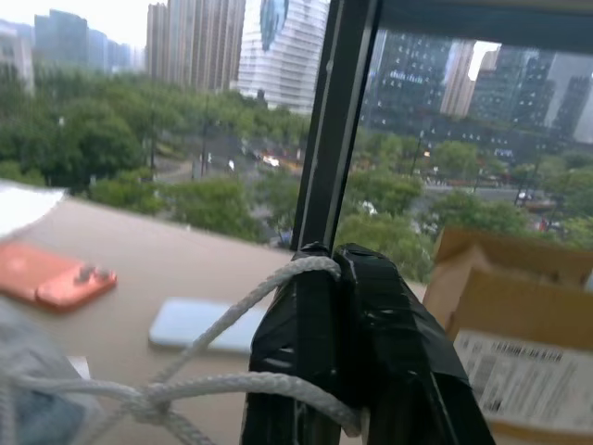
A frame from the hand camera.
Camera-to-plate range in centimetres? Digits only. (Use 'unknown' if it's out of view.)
unknown

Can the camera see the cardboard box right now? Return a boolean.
True

